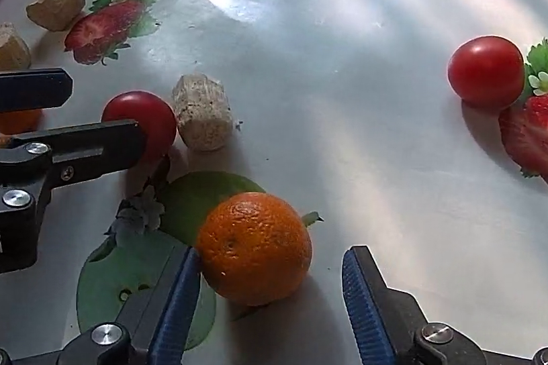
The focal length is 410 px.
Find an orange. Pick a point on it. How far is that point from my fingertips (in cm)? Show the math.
Where the fingertips would meet: pixel (271, 263), depth ≈ 12.9 cm
Orange: pixel (256, 249), depth ≈ 11.4 cm
Ahead = object depth - fingertip depth = 11.4 - 12.9 = -1.5 cm
Right of the fingertips ≈ -0.5 cm
Down from the fingertips ≈ -0.9 cm
Straight-line distance = sqrt(ahead^2 + right^2 + down^2) = sqrt((-1.5)^2 + (-0.5)^2 + (-0.9)^2) = 1.8 cm
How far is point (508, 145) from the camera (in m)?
0.15
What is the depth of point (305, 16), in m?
0.22
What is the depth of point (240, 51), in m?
0.21
